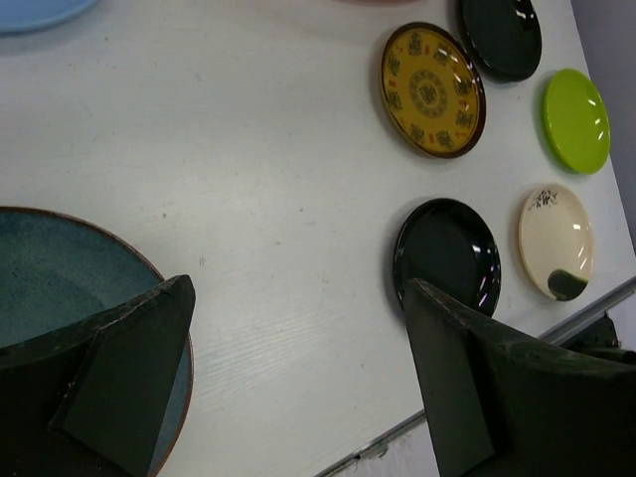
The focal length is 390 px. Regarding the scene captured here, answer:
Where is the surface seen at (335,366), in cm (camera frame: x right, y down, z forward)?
(2.2, 11.1, 35.1)

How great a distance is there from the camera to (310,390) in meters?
0.338

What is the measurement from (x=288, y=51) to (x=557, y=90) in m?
0.405

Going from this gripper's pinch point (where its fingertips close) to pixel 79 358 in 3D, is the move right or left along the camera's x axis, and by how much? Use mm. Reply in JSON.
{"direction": "left", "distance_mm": 42}

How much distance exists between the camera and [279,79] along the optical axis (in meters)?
0.352

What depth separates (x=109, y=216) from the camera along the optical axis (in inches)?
11.00

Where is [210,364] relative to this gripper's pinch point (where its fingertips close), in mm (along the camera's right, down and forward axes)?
(-72, 78, 152)

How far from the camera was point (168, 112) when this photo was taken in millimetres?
304

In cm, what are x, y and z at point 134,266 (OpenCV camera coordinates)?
(-11.8, 1.6, 26.1)

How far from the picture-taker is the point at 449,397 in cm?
10.0

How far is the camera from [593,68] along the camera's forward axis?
24.86 inches

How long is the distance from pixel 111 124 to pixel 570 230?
0.561 m

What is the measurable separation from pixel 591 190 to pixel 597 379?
65.2 cm

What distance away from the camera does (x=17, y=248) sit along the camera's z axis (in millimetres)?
238

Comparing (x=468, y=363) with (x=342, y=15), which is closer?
(x=468, y=363)

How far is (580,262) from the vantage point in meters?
0.521

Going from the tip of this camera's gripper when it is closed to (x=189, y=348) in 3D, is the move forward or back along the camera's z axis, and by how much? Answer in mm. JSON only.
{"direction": "forward", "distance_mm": 122}

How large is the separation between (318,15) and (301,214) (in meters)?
0.199

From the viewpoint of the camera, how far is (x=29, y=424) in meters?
0.066

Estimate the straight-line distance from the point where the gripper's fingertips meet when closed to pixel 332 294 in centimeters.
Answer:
21.0

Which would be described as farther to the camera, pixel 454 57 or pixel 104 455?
pixel 454 57

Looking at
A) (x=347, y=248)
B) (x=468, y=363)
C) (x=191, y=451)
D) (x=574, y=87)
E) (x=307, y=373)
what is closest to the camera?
(x=468, y=363)

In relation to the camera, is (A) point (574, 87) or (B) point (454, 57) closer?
(B) point (454, 57)

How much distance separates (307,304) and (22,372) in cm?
28.5

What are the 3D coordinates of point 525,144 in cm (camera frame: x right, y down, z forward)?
(28.1, -12.8, 50.6)

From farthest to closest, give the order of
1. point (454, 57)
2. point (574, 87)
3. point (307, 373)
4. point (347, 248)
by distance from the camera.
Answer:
point (574, 87)
point (454, 57)
point (347, 248)
point (307, 373)

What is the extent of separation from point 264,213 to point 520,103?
395mm
